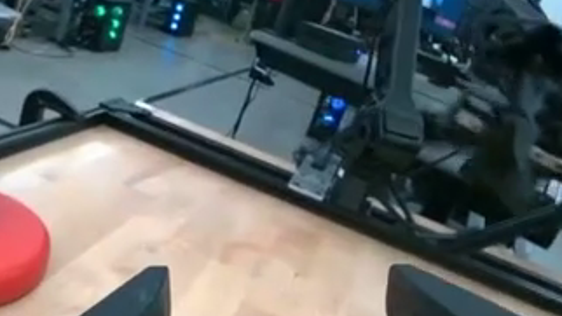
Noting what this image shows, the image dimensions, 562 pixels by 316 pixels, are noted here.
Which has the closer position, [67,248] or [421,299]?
[421,299]

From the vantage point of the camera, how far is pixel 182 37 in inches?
239.82

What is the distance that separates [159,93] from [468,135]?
4.05m

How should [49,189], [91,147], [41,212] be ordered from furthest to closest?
[91,147]
[49,189]
[41,212]

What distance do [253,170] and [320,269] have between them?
21.8 centimetres

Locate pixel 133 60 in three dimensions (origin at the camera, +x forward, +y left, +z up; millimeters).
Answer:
(5063, 1346, 883)

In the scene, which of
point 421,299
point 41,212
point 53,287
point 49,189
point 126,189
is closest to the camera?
point 421,299

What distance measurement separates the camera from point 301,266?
0.60 metres

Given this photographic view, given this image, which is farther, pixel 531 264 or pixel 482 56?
pixel 531 264

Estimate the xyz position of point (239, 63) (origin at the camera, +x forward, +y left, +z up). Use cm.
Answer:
(597.0, 44.7, 98.2)

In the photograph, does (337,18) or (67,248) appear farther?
(337,18)

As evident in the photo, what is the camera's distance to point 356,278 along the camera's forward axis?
0.62m

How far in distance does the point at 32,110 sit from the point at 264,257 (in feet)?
1.22

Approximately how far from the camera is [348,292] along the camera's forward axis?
581 mm

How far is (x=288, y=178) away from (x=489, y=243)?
0.27 metres

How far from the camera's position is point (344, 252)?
2.217ft

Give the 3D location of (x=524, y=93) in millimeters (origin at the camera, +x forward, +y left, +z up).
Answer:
(534, -217, 57)

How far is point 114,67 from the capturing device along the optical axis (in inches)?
182.37

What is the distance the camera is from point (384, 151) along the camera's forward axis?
0.73 meters

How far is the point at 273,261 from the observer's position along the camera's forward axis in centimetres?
58.3

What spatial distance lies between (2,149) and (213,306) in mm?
295

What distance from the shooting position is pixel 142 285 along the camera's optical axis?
0.09 metres

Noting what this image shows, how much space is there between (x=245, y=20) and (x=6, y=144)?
5601mm
